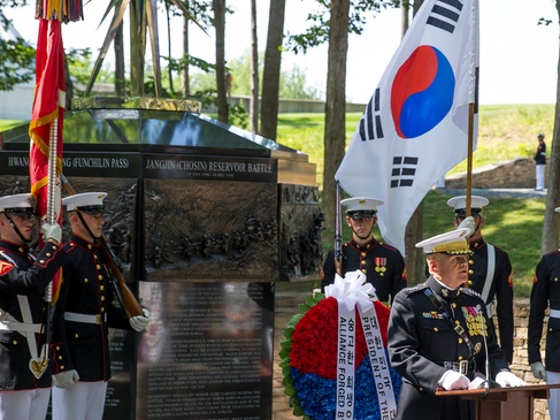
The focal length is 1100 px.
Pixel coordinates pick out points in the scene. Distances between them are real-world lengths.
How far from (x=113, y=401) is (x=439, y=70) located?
331 cm

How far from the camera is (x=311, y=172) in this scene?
8.92m

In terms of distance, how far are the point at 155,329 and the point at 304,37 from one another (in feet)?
54.7

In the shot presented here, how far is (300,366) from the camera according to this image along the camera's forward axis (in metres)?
7.00

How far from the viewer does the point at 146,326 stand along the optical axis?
7.59 meters

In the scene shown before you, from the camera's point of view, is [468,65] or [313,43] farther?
[313,43]

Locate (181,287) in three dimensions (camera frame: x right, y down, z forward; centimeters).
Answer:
(-71, 56, 805)

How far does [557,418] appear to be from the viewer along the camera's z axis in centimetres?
820

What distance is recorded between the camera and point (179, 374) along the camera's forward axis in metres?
8.01

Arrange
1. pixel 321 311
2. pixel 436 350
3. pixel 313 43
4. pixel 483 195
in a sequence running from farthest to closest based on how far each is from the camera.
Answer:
pixel 483 195 > pixel 313 43 > pixel 321 311 > pixel 436 350

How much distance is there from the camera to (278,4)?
22.1 m

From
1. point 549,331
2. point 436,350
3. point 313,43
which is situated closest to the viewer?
point 436,350

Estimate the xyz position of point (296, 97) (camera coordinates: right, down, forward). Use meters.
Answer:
(1.16, -8.06, 78.73)

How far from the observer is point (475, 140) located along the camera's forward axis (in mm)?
7382

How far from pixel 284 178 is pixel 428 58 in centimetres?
151

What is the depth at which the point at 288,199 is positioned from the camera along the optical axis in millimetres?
8622

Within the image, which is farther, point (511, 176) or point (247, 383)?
point (511, 176)

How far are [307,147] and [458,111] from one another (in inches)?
1399

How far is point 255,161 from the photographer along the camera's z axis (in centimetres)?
826

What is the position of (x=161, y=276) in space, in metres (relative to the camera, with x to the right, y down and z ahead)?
(-0.84, 0.47, 7.93)

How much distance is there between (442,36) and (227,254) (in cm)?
223

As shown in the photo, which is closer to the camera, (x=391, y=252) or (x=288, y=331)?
(x=288, y=331)

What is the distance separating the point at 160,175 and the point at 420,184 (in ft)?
6.09
